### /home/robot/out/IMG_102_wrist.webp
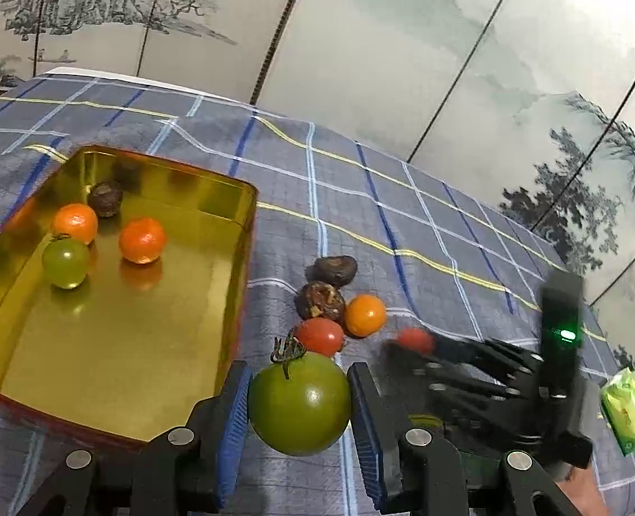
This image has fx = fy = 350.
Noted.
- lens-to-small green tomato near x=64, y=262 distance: 18.8 cm
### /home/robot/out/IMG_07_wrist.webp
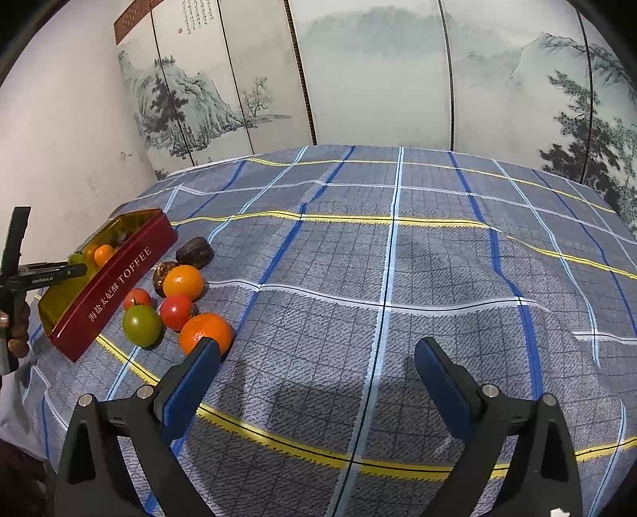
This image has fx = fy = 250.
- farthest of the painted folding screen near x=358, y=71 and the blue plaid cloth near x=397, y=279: The painted folding screen
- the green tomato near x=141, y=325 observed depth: 15.8 cm
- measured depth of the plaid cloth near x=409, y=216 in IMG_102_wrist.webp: 50.5 cm
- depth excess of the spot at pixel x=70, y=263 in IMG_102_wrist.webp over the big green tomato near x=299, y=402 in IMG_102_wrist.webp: 9.5 cm
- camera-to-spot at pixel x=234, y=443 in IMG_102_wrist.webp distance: 7.9 cm
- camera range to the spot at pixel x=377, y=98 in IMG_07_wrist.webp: 63.3 cm
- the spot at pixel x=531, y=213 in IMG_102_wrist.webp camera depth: 98.8 cm
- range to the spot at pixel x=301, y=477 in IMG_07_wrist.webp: 9.2 cm
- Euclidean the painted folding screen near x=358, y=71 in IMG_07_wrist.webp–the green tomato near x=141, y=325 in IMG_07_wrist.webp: 84.9 cm
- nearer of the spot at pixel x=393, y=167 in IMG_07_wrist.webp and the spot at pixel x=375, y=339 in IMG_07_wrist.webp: The spot at pixel x=375, y=339 in IMG_07_wrist.webp
